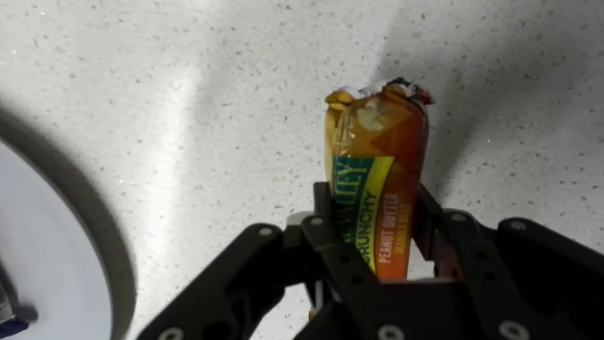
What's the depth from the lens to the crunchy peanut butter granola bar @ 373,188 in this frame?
0.143m.
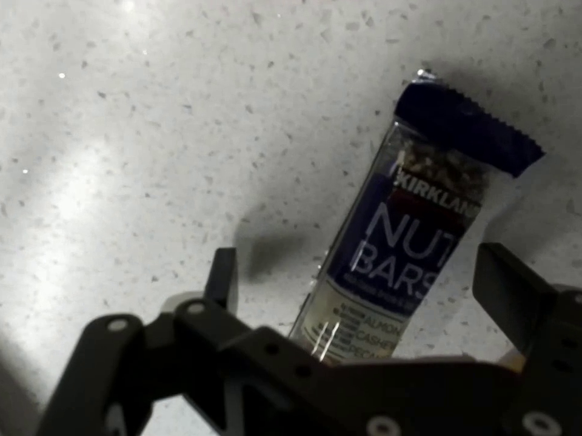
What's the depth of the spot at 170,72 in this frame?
0.147m.
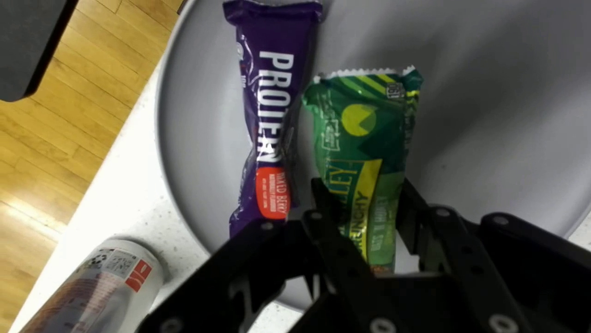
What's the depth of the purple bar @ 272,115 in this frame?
0.171m.
